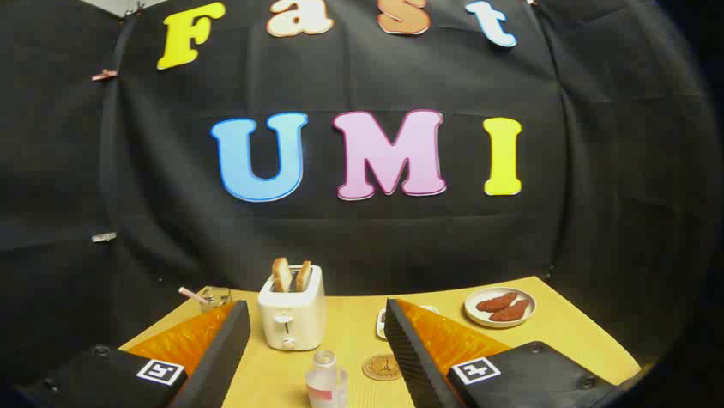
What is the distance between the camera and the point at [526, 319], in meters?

Seen from the camera, the point at [526, 319] lies at a depth of 0.57 meters.

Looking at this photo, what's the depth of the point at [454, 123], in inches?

The point at [454, 123] is at a depth of 36 inches.

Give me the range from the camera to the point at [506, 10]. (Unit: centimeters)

The z-distance from the camera to the point at [506, 10] is 89 centimeters.

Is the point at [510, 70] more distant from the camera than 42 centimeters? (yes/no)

Yes.

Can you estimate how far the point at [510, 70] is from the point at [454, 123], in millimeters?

distance from the point at [454, 123] to the point at [510, 70] is roughly 433 millimeters

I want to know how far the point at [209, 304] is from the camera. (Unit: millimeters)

From the lens, the point at [209, 304] is about 583 millimeters away.

